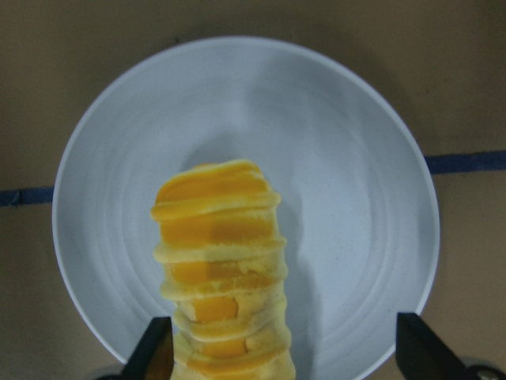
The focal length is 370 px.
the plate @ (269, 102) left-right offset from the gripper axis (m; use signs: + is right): -0.004
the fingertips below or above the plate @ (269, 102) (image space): below
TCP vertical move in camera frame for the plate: up
